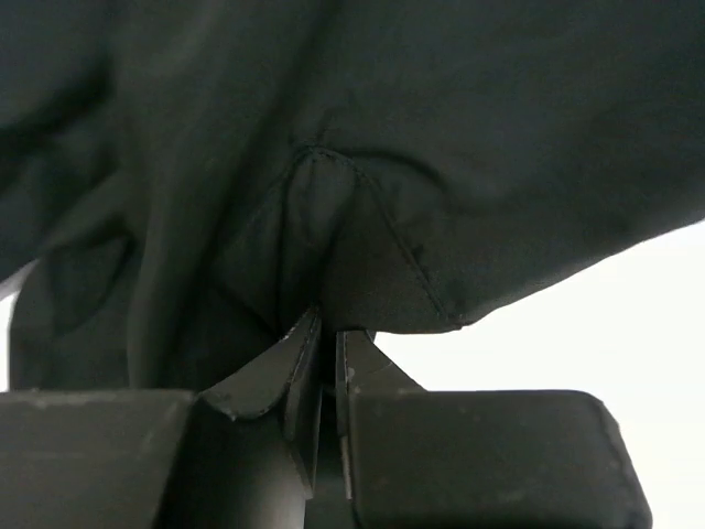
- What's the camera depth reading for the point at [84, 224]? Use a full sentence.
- The distance between the lens and the point at [84, 224] is 18.0 cm.
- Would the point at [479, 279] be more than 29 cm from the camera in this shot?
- no
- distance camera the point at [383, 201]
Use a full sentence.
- The distance between the lens and the point at [383, 201] is 16.0 cm.
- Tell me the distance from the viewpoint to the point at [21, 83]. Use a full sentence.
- The depth of the point at [21, 83] is 16.5 cm.
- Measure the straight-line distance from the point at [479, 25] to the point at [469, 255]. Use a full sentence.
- A string stretched from the point at [479, 25] to the point at [469, 255] would measure 8.4 cm.
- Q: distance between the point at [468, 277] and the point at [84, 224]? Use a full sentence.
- The actual distance between the point at [468, 277] and the point at [84, 224] is close to 16.0 cm.
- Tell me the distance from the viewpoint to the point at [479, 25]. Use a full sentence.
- The point at [479, 25] sits 15.7 cm from the camera.
